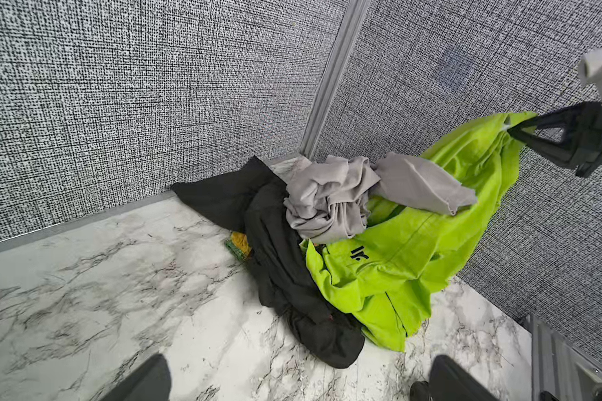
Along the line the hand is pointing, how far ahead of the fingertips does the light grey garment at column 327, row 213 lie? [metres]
0.337

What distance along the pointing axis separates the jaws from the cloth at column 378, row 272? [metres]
0.283

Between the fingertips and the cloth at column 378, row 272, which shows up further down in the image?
the fingertips

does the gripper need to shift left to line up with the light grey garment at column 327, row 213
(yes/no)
no

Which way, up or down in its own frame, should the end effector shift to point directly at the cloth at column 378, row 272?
down

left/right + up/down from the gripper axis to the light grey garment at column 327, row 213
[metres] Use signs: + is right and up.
0.054, -0.113

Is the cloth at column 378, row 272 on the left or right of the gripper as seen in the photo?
right

